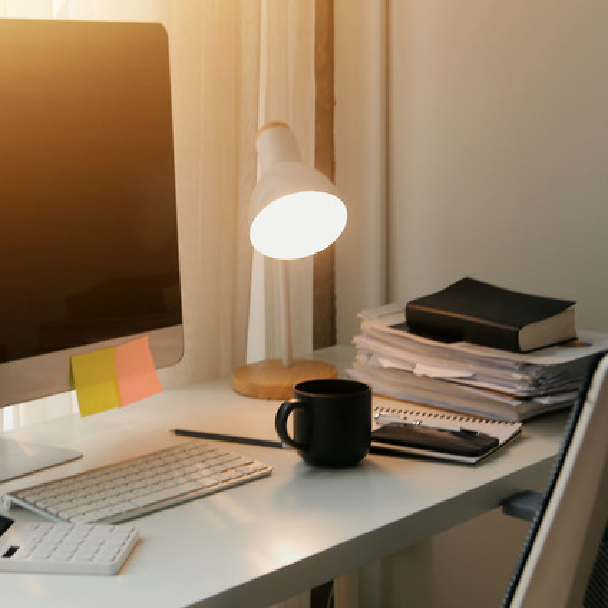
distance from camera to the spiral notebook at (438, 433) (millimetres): 1808
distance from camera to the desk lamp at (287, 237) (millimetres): 2046
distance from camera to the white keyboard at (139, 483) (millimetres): 1676
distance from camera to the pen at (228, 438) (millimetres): 1839
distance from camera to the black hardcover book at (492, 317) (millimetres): 1927
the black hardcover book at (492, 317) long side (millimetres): 218
